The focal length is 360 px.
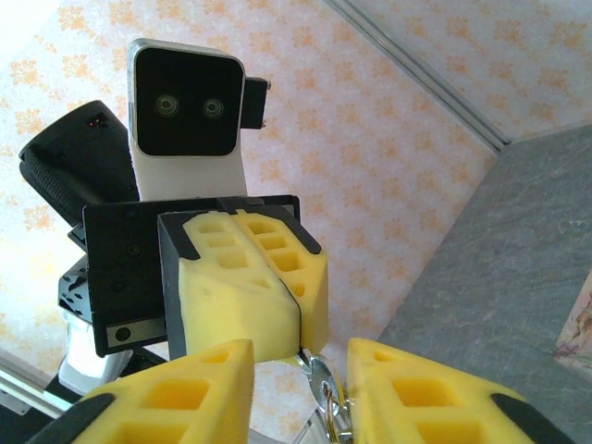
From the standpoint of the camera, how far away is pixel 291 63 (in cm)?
80.0

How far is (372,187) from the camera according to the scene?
2.754 feet

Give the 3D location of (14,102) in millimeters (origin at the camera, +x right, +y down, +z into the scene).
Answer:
(-551, -225, 692)

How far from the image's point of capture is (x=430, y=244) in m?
0.869

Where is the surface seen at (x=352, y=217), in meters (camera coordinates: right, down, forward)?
(0.122, -0.003, 0.831)

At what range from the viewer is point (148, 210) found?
5.61 inches

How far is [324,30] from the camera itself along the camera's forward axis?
0.812 metres

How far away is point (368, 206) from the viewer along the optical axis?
2.748ft

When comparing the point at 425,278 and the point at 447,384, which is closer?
the point at 447,384

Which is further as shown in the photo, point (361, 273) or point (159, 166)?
point (361, 273)

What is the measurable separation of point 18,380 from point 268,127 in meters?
0.689

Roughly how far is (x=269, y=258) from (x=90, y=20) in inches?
32.90

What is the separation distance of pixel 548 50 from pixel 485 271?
39.8 centimetres

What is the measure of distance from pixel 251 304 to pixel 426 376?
0.153ft

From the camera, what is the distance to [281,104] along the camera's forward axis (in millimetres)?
796

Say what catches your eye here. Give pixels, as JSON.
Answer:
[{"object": "key", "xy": [321, 378]}]

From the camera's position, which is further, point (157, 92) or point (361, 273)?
point (361, 273)

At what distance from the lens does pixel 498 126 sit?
85.8 centimetres
